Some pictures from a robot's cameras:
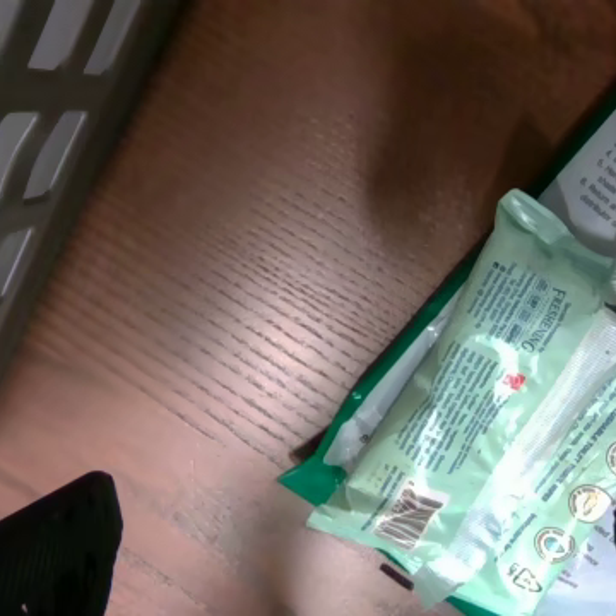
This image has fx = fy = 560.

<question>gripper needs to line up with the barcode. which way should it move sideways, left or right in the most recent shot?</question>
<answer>right</answer>
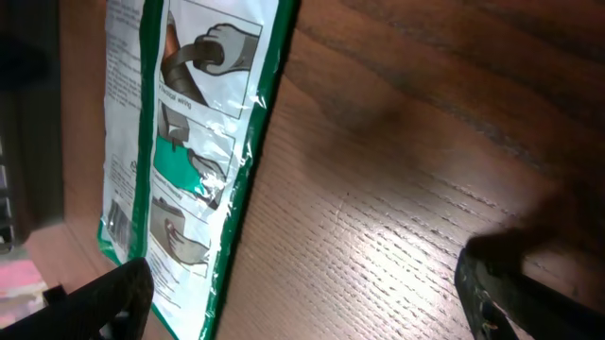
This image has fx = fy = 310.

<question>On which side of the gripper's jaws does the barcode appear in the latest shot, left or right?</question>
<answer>left</answer>
